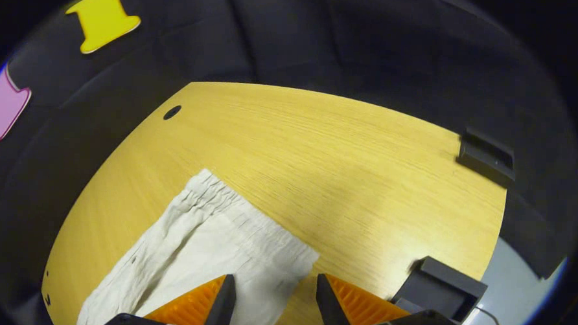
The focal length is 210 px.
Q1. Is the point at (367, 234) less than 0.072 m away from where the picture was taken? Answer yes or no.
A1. no

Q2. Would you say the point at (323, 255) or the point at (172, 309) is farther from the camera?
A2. the point at (323, 255)

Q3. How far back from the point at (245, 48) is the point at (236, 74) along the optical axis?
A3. 0.082 m

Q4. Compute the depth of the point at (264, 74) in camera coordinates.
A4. 0.591 m

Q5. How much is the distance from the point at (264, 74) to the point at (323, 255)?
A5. 0.601 m

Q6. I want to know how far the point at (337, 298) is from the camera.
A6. 0.092 m

